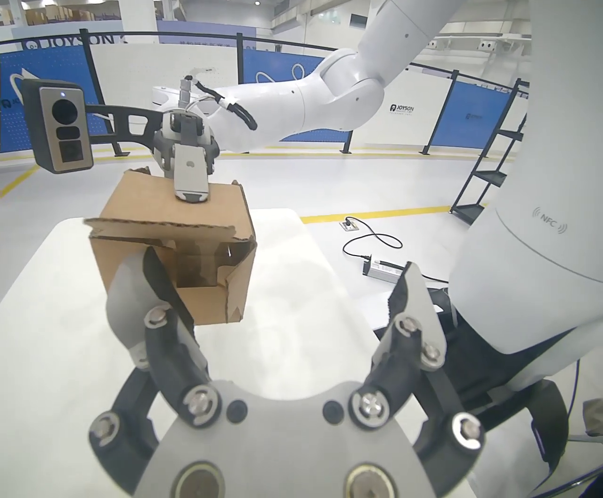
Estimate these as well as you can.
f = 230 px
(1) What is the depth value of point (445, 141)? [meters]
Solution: around 3.42 m
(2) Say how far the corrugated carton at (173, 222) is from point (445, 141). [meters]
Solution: around 4.52 m
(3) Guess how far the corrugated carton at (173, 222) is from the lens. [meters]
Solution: around 0.12 m
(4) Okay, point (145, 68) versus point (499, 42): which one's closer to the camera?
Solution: point (145, 68)
